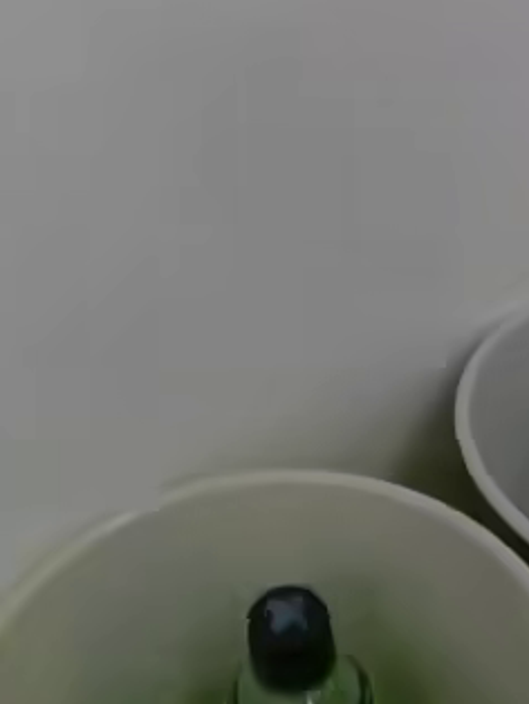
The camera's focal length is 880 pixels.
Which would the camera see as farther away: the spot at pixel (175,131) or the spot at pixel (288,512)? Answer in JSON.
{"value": "spot at pixel (288,512)"}
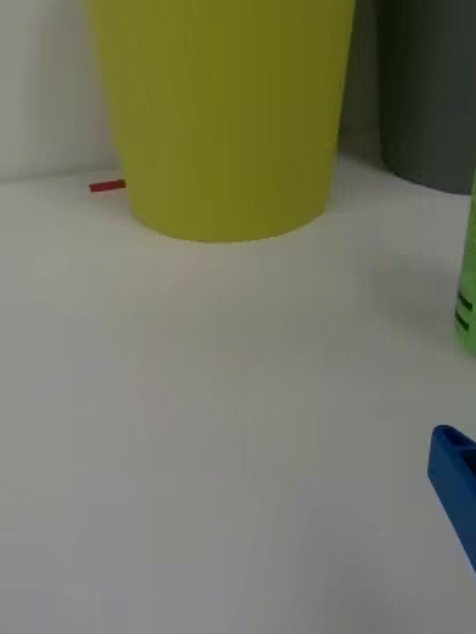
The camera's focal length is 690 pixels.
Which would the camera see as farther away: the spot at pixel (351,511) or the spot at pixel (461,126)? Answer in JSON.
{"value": "spot at pixel (461,126)"}
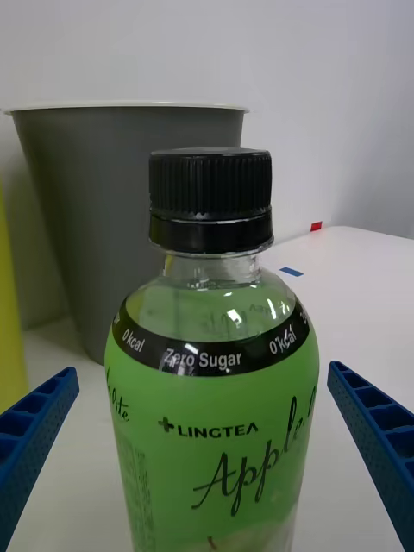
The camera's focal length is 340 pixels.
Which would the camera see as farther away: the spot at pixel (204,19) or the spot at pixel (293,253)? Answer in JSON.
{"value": "spot at pixel (293,253)"}
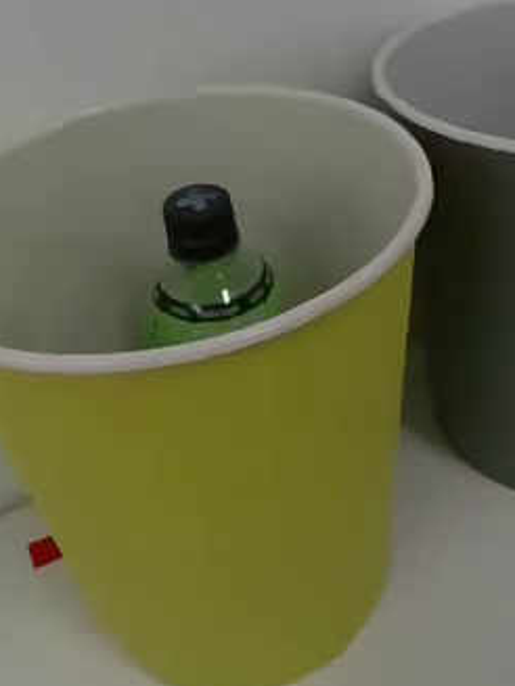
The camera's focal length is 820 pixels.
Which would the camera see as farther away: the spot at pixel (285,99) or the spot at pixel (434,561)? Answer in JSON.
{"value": "spot at pixel (434,561)"}
